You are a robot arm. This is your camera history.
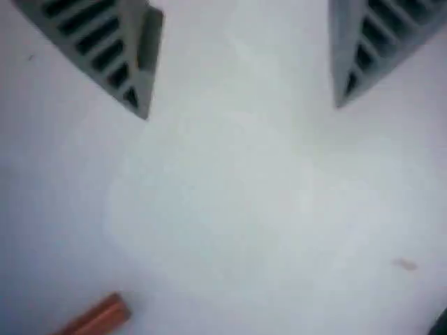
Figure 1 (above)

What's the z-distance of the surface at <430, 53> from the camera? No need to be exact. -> 18 centimeters
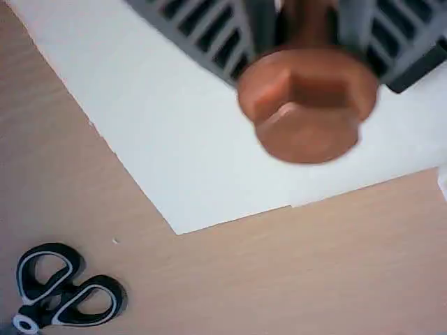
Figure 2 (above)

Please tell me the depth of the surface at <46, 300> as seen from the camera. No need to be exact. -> 27 centimeters
